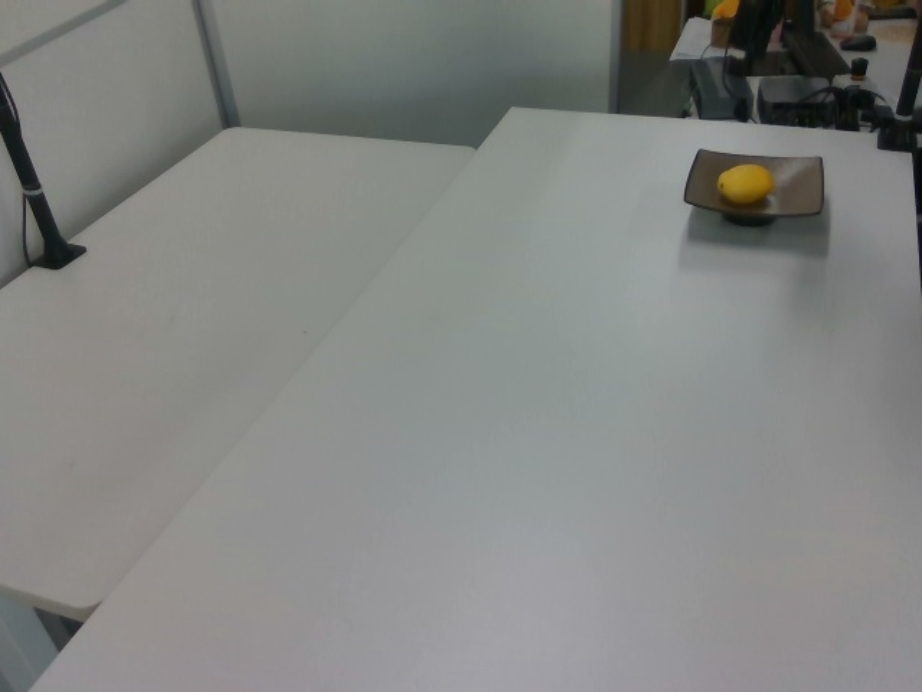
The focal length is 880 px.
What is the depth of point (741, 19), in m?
1.117
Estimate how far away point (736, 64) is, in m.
1.163
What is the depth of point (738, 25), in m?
1.121
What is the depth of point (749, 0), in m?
1.104
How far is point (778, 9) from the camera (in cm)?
117.1
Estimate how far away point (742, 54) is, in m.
1.152
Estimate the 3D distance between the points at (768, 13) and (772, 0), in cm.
1.8
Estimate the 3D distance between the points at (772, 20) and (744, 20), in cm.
11.0
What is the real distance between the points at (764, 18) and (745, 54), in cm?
4.8
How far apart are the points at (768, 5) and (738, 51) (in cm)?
6.6
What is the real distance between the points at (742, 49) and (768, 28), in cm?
10.2
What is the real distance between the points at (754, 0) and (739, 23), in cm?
3.1
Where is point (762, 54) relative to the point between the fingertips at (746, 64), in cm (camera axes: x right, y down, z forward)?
3.0, -2.2, 2.4
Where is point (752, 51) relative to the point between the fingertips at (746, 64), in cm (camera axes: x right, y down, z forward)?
1.8, -2.8, 3.0
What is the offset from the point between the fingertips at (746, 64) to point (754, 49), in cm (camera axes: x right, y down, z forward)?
1.9, -2.9, 2.8
